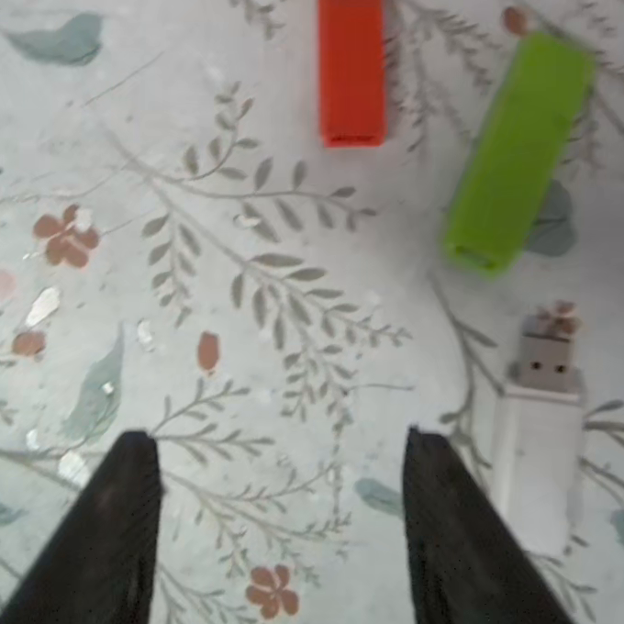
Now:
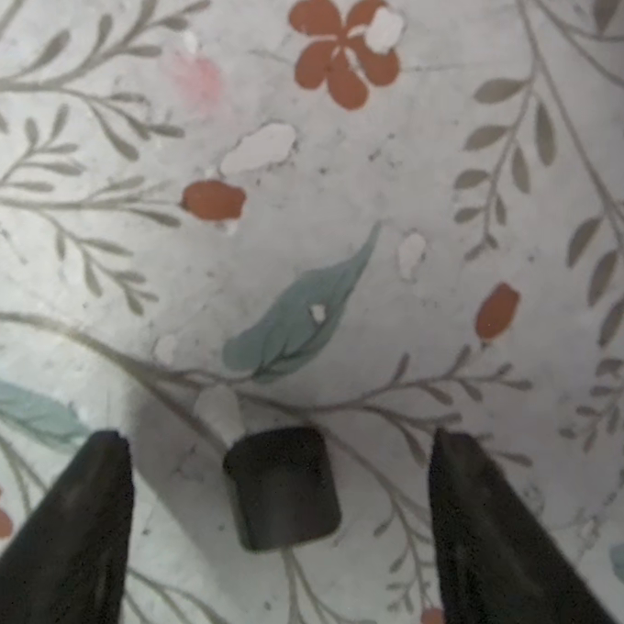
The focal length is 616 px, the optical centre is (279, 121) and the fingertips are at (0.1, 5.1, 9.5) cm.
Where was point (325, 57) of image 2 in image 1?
[58, 245]
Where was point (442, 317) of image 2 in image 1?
[178, 364]
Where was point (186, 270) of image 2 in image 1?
[28, 388]
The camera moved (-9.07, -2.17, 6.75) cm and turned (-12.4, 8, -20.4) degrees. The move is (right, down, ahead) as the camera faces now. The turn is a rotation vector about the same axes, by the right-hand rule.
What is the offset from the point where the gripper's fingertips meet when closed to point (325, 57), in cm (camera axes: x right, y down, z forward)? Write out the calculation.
In image 1: (58, 245)
Lens distortion: small
Corrected for the turn = (58, 245) rotated by (12.4, -8, 20.4) degrees = (-49, 11)
Parallax in x = -49 - 325 = -374 px
Pixels from centre = -49 - 279 = -328 px
Depth = (focal length × move right - pixels from centre × move ahead) / parallax = (616 × (-9.07) - (-328) × 6.75) / (-374) = (-5587.12 - (-2214)) / (-374) = -3373.12 / (-374) = 9.0 cm
Right of the camera = (x - centre x) × depth / focal length = (325 - 279) × 9.0 / 616 = 0.7 cm
Down from the camera = (y - centre y) × depth / focal length = (57 - 121) × 9.0 / 616 = -0.9 cm
From the fingertips = (right, down, depth) - fingertips = (0.7, -0.9, 9.0) - (0.1, 5.1, 9.5) = (0.6, -6.0, -0.5) cm
Would closing now pinch that exact spot? no
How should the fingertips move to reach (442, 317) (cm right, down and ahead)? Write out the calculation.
In image 1: (178, 364)
Lens distortion: small
Corrected for the turn = (178, 364) rotated by (12.4, -8, 20.4) degrees = (41, 165)
Parallax in x = 41 - 442 = -401 px
Pixels from centre = 41 - 279 = -238 px
Depth = (focal length × move right - pixels from centre × move ahead) / parallax = (616 × (-9.07) - (-238) × 6.75) / (-401) = (-5587.12 - (-1606.5)) / (-401) = -3980.62 / (-401) = 9.9 cm
Right of the camera ≈ 2.6 cm
Down from the camera ≈ 2.9 cm
From the fingertips = (right, down, depth) - fingertips = (2.6, 2.9, 9.9) - (0.1, 5.1, 9.5) = (2.5, -2.2, 0.4) cm
Would closing now pinch that exact spot? maybe
